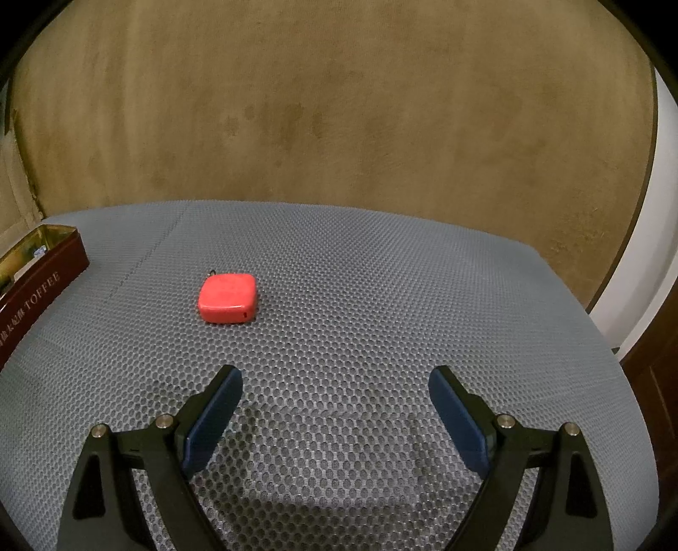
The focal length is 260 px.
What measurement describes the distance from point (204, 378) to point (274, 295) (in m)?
0.092

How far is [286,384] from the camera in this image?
0.499ft

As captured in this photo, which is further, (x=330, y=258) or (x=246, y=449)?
(x=330, y=258)

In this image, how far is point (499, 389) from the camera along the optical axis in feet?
0.542

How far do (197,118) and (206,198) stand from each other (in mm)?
129

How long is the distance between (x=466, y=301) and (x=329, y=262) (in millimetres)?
149

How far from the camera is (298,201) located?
0.368 meters

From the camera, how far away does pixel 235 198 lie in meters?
0.356

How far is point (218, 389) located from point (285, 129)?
332 mm

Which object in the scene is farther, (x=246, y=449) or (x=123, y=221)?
(x=123, y=221)

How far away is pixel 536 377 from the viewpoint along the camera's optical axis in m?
0.176

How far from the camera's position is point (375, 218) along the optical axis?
0.359 m

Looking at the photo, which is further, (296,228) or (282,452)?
(296,228)

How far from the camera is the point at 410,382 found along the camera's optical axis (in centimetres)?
16.6

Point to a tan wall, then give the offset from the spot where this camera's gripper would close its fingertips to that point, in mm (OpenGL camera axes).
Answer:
(339, 106), offset (2, 280, -150)

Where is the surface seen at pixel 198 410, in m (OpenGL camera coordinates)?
(-0.047, -0.040, -0.073)

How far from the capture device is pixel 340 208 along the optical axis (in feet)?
1.217

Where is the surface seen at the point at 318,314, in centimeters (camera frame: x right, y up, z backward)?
(-1.4, -1.8, -20.3)

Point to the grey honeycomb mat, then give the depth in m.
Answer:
[381,297], 0.231 m
